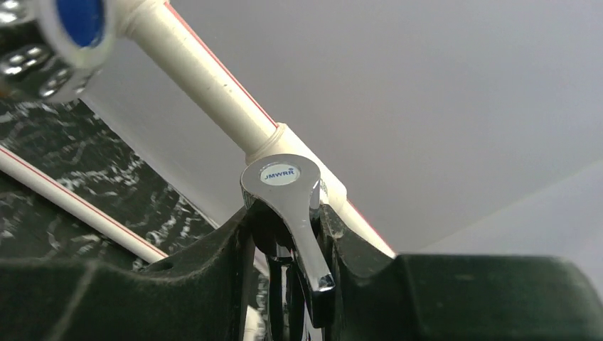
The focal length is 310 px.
[request] If someone said the shared white plastic pipe at (151, 23) is to the right of the silvery chrome faucet at (271, 188) in this photo, would they be right?
[reply] no
[request] Viewing this image upside down (turned, not mirrored), which side of the silvery chrome faucet at (271, 188) is the shared white plastic pipe at (151, 23) on, right or left?
[reply] right
